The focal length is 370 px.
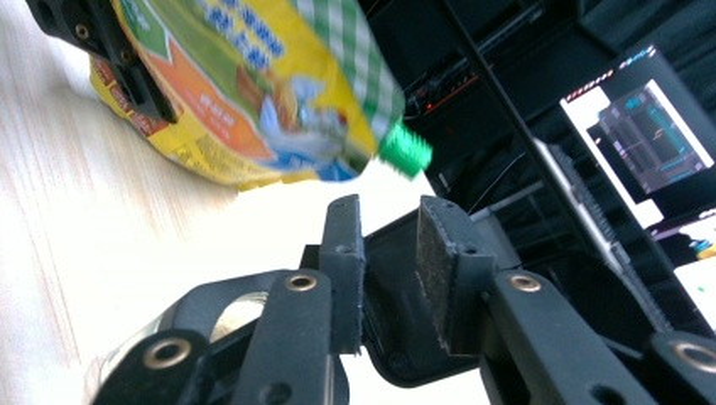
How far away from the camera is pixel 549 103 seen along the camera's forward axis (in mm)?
1635

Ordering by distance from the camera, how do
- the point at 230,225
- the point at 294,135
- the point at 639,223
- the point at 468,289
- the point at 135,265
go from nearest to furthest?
1. the point at 468,289
2. the point at 294,135
3. the point at 135,265
4. the point at 230,225
5. the point at 639,223

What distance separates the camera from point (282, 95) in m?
0.15

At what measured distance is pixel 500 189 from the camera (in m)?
1.97

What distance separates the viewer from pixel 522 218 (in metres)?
2.04

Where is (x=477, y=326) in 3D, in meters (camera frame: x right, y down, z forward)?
(0.026, 0.027, 0.078)

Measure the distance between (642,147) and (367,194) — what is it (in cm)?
159.3

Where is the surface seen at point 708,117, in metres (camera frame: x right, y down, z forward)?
(1.366, -0.332, 1.421)

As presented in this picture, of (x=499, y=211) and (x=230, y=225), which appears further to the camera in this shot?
(x=499, y=211)

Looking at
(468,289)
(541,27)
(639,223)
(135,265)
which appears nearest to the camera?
(468,289)

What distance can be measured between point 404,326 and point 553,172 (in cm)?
121.8

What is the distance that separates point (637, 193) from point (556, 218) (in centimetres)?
46.3

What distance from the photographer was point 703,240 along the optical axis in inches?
57.73

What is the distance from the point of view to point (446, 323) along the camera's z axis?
80mm

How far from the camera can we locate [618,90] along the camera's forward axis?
151.2 centimetres

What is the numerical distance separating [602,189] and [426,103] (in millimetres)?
1021

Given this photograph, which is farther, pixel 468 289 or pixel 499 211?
pixel 499 211

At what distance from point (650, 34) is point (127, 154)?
2.36 meters

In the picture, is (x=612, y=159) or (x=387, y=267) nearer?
(x=387, y=267)

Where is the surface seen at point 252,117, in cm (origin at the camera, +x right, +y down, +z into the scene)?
(-4.8, -3.9, 16.9)

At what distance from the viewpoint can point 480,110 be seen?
6.424 feet

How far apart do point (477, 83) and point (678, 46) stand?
0.91 meters

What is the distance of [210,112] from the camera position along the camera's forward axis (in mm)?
178
